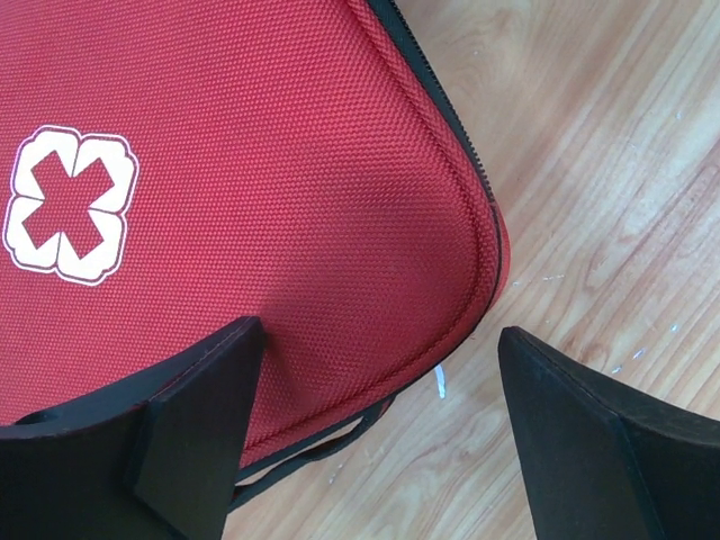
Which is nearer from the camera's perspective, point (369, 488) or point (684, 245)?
point (684, 245)

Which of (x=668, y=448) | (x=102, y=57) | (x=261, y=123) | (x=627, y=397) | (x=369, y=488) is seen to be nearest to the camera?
(x=668, y=448)

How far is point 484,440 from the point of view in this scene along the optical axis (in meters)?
0.21

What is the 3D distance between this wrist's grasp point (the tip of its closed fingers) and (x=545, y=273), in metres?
0.09

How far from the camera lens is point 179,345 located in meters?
0.16

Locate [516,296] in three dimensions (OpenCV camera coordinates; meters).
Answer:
(0.069, 0.012, 0.209)

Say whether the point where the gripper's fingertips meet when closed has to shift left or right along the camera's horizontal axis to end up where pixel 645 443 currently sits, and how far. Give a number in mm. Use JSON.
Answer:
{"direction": "right", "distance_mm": 34}

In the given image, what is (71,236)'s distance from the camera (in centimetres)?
17.4

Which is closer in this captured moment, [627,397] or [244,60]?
[627,397]

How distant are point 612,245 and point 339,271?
0.12m

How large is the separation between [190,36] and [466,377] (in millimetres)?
170

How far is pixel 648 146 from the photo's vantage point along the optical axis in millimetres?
189

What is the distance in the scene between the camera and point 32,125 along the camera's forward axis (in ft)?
0.59

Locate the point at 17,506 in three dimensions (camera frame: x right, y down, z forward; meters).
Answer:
(-0.039, 0.027, 0.056)

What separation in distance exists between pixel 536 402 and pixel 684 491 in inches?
2.18

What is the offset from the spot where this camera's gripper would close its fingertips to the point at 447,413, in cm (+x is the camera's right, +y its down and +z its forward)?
(3.4, 4.6, 7.1)

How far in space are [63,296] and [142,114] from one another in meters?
0.07

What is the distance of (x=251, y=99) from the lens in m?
0.15

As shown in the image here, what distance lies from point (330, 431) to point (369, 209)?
6.8cm

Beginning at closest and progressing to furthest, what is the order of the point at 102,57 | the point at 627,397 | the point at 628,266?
the point at 627,397 < the point at 102,57 < the point at 628,266

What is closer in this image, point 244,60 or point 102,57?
point 244,60

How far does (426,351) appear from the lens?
13.4cm

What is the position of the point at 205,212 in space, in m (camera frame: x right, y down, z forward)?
(-0.048, -0.018, 0.154)

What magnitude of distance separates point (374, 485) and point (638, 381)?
0.424 feet

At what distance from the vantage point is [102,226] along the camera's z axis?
0.555ft

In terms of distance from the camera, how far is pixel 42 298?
0.18m

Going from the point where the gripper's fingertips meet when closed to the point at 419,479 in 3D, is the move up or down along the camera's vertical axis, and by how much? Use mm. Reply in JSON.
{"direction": "down", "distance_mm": 79}
